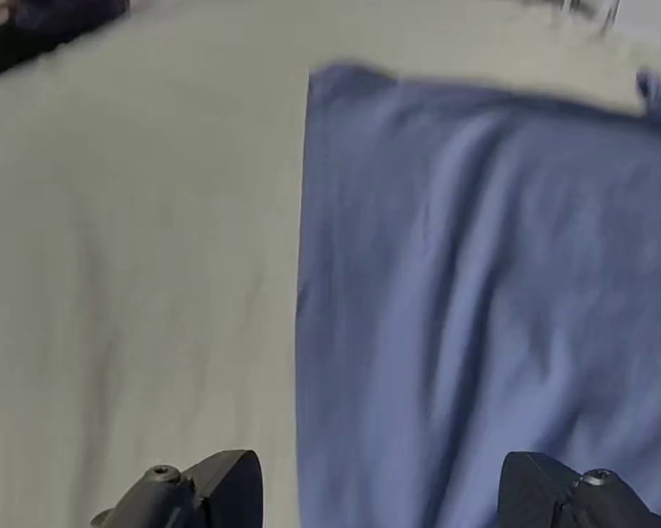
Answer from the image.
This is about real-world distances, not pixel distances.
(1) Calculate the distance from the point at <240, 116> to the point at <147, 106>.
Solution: 12.2 cm
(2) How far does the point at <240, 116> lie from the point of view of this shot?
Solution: 36.9 cm
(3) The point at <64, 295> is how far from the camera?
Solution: 23.9 cm
